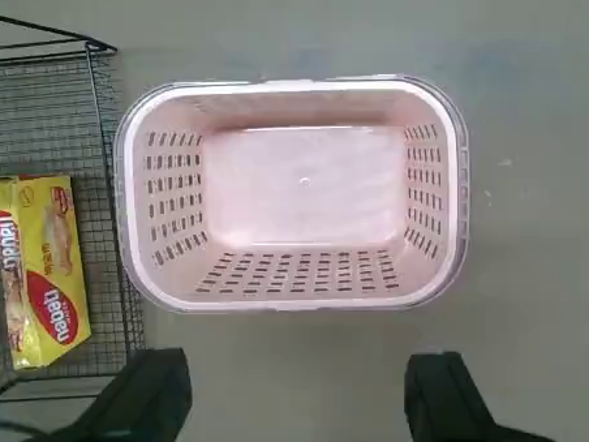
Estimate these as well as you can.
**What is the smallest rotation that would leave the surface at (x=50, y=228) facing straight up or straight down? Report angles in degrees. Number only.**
81

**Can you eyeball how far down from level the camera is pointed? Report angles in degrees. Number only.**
80

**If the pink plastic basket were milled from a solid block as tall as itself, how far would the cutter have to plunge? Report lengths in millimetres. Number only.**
169

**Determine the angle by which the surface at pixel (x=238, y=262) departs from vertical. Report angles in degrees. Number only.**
8

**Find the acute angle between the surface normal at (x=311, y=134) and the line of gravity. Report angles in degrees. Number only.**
2

